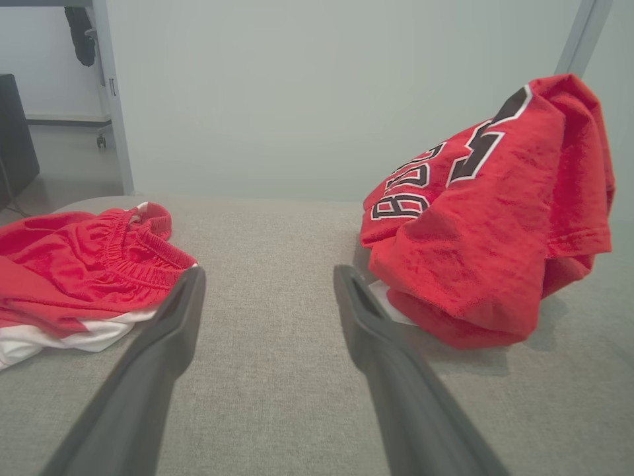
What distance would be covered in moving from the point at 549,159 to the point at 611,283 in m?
0.227

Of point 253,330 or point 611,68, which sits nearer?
point 253,330

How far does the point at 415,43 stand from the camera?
2.183 feet

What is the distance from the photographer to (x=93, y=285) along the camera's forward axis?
241 millimetres

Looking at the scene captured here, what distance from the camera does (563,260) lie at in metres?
0.251

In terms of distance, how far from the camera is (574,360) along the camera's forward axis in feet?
0.907

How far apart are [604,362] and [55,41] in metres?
2.581

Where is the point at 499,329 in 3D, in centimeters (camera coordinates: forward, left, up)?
(23.4, -12.1, -6.1)

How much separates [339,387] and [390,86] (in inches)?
25.73

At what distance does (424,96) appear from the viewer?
72.3 cm

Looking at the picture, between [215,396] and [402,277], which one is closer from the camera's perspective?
[215,396]

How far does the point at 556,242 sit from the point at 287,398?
0.720ft

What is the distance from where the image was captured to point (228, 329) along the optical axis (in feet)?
0.832

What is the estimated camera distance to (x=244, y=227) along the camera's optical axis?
1.291ft

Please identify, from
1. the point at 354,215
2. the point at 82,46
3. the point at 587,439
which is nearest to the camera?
the point at 587,439

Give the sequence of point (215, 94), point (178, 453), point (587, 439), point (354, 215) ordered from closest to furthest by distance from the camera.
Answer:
point (178, 453), point (587, 439), point (354, 215), point (215, 94)

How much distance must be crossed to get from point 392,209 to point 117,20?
0.667 m

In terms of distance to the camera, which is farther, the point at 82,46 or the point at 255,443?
the point at 82,46

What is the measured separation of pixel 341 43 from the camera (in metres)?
0.646

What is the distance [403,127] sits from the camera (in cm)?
75.6

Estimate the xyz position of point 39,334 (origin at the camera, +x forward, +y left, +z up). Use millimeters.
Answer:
(202, 194, -69)

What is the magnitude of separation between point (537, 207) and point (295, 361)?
0.659 ft

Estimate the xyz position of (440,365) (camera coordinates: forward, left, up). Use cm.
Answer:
(25.5, -9.0, -9.4)
